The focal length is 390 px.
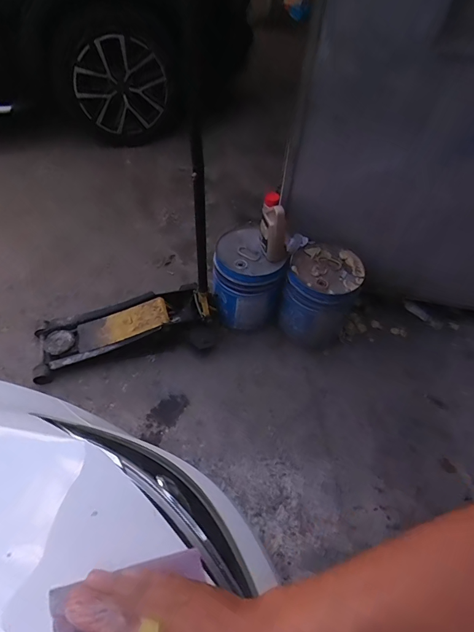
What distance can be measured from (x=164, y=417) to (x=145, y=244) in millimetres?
840

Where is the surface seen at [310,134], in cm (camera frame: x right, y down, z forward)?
(25.1, -62.2, 131.8)

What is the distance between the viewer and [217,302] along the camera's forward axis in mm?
1512

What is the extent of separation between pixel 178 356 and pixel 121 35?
5.812ft

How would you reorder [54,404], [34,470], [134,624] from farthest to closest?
[54,404] > [34,470] > [134,624]

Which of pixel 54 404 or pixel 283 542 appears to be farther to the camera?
pixel 283 542

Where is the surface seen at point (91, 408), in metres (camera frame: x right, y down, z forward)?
(-0.505, 0.320, 1.336)

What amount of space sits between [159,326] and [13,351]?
0.580 metres

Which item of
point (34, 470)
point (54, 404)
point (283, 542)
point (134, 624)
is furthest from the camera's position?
point (283, 542)

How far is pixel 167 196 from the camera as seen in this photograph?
6.742 ft

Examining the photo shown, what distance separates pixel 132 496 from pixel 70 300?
4.722 feet

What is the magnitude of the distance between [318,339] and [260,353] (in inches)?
9.73

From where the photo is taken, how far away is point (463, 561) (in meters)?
0.273

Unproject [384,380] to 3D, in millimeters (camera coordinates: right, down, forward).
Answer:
(591, 257, 1545)

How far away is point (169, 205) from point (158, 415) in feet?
3.861

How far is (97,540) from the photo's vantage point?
36.9cm

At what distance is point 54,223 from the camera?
6.304ft

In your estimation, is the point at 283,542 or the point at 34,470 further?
the point at 283,542

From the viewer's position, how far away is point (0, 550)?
1.095 feet

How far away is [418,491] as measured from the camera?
4.549ft

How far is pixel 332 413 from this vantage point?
4.722 feet

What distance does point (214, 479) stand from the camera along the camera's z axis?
1.233 meters

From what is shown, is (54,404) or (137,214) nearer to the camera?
(54,404)
